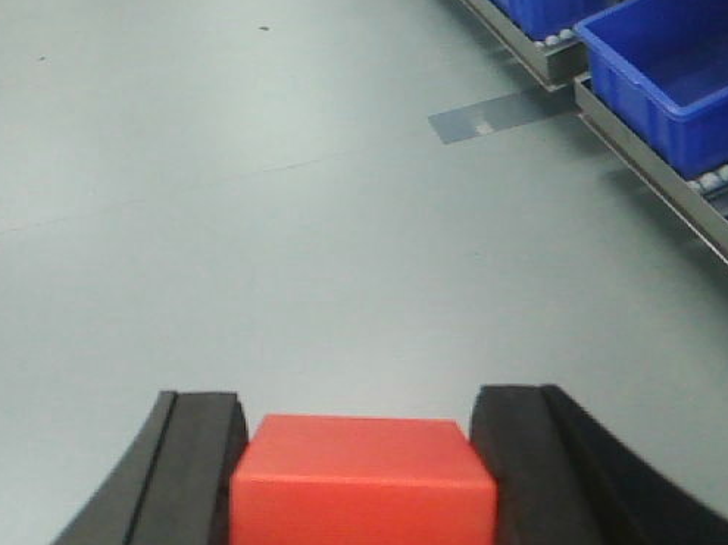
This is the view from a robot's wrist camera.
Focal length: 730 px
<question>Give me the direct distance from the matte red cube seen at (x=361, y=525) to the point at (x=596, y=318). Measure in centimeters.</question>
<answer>127.2</answer>
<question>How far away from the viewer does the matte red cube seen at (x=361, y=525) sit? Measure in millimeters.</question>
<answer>103</answer>
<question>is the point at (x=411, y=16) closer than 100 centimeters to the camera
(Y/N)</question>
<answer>N.</answer>
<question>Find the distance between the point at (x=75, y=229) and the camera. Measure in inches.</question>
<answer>67.2</answer>
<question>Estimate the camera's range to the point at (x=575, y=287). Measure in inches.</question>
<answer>53.2</answer>
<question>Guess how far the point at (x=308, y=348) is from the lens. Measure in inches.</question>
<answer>55.7</answer>
